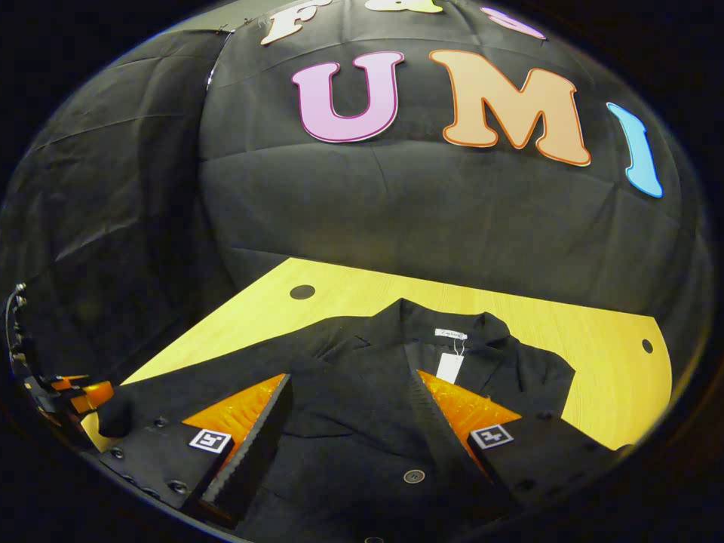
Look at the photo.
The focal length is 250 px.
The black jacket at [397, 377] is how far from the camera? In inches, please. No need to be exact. Roughly 12in.
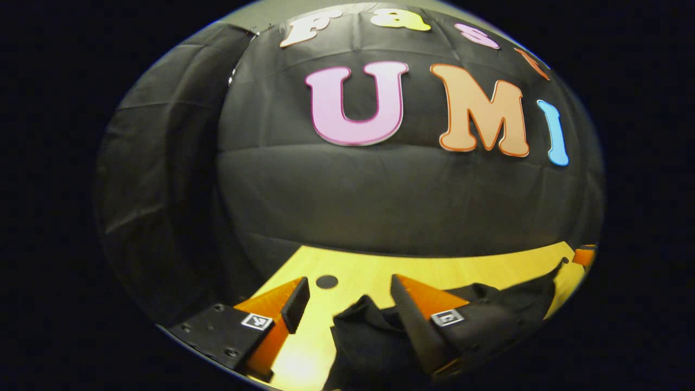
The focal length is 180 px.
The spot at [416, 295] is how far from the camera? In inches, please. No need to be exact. Roughly 4in.
